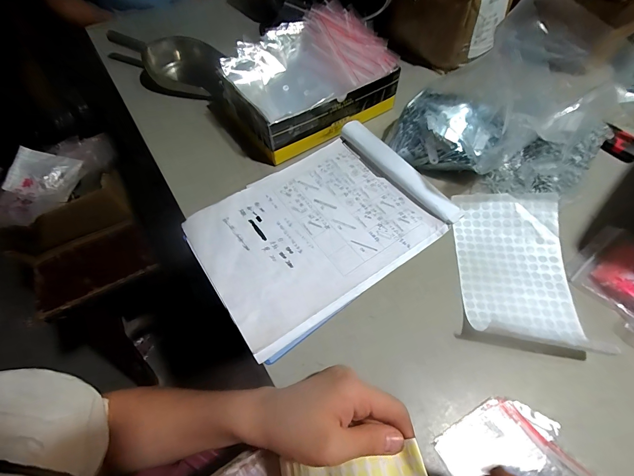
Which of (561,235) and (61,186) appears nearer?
(561,235)

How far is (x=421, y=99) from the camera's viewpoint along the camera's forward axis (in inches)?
18.58

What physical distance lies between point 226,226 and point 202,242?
37 mm

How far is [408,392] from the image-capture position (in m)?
0.32

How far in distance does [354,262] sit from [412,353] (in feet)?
0.39

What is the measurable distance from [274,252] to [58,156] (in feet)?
2.55

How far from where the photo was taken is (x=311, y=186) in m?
0.46

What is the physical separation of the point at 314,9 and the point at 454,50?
0.877 ft

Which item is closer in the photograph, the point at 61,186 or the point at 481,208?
the point at 481,208

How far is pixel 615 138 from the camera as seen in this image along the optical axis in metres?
0.48

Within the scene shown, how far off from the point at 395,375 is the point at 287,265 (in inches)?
6.80

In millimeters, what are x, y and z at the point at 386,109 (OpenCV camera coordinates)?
(121, -222, 544)

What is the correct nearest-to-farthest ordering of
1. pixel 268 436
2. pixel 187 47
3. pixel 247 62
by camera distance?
pixel 268 436
pixel 247 62
pixel 187 47

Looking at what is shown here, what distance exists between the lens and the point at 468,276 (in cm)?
38.5

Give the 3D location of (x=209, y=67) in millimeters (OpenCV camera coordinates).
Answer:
(-224, -358, 661)

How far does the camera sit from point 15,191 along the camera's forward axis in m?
0.79

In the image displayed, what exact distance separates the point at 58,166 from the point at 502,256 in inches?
39.53

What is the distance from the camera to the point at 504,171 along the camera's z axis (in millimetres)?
448

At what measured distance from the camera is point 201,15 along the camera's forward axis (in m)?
0.78

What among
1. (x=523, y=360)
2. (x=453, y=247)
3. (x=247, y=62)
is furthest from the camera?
(x=247, y=62)

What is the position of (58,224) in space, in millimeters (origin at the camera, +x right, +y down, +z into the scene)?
(-665, -34, 811)

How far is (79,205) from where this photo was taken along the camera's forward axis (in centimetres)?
78.5

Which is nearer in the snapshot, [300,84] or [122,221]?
[300,84]
